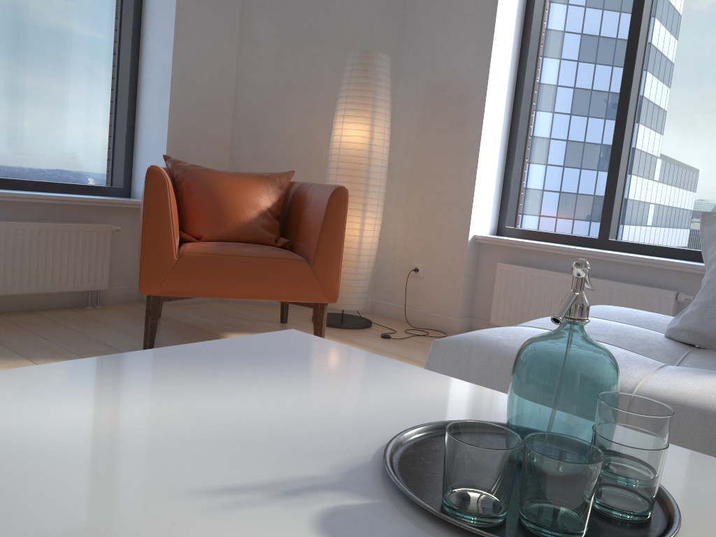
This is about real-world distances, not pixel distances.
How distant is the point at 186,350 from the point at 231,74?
2.99 metres

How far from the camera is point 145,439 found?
738 mm

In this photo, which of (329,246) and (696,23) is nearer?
(329,246)

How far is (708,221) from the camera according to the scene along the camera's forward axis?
6.66 ft

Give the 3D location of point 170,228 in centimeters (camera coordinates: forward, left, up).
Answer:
(256, 77, 17)

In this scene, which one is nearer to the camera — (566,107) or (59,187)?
(59,187)

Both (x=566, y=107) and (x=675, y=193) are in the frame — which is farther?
(x=566, y=107)

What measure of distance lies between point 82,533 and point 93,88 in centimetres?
358

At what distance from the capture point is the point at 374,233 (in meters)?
3.53

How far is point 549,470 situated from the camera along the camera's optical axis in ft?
1.95

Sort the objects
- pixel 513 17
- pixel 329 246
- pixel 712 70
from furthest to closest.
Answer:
pixel 513 17, pixel 712 70, pixel 329 246

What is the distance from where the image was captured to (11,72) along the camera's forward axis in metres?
3.27

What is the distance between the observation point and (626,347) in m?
1.72

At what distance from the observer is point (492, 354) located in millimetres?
1533

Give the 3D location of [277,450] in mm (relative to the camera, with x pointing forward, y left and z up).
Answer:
(745, 97, -219)

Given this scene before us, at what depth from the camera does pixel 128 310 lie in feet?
11.2

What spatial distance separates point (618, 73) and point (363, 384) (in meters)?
3.14

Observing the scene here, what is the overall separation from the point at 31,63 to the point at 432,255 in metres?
2.47

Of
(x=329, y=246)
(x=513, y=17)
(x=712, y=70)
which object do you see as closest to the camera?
(x=329, y=246)

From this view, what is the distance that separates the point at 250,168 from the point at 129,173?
723 mm

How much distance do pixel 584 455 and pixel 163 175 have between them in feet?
7.29

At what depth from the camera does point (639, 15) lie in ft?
10.8

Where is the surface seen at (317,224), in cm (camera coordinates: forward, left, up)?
(280, 18, 20)
